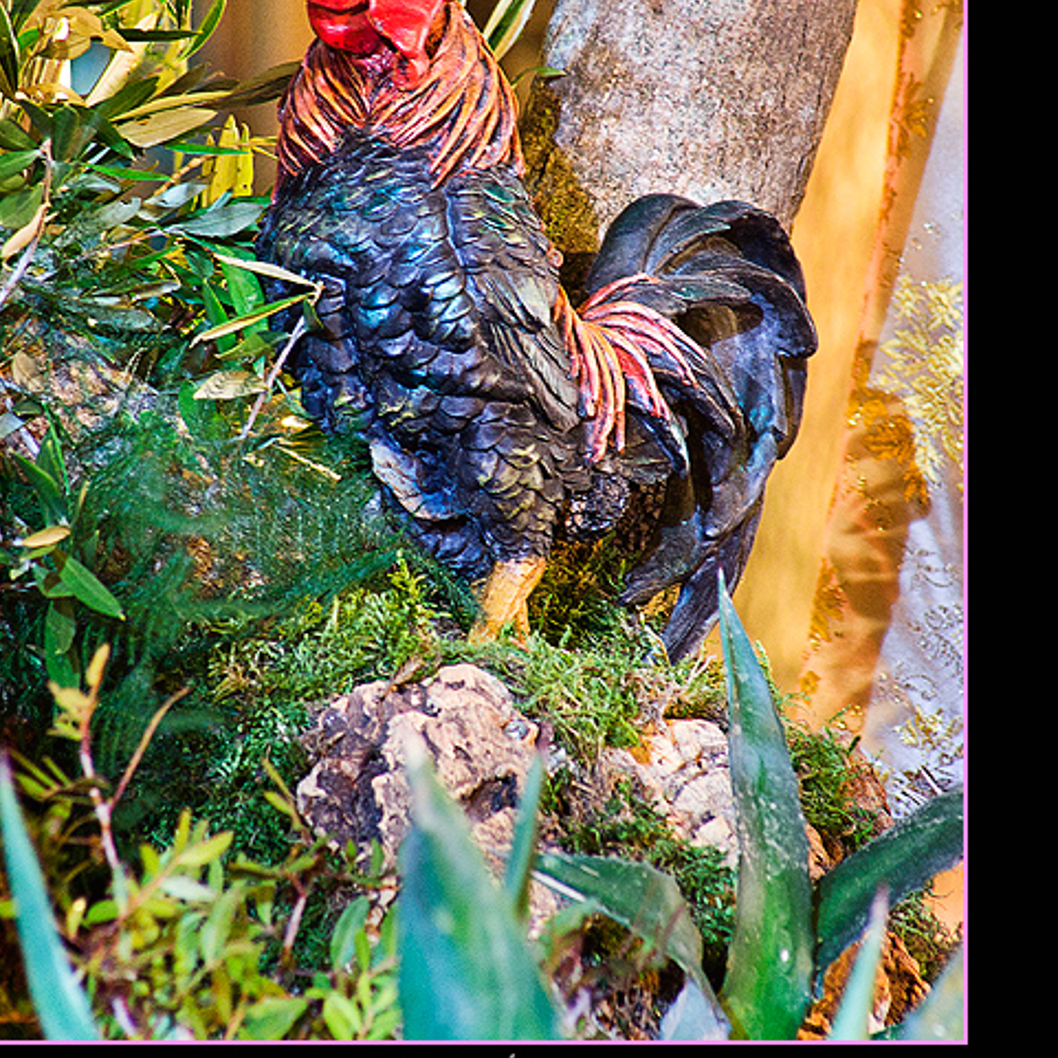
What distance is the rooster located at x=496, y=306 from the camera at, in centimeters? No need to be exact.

About 76 centimeters.

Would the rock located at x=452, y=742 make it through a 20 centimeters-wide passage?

Yep.

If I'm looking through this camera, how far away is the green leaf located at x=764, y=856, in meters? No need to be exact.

About 0.69 meters.

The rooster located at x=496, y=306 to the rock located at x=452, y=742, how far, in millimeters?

About 206 millimeters.

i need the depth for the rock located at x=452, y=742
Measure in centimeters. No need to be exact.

About 70 centimeters.

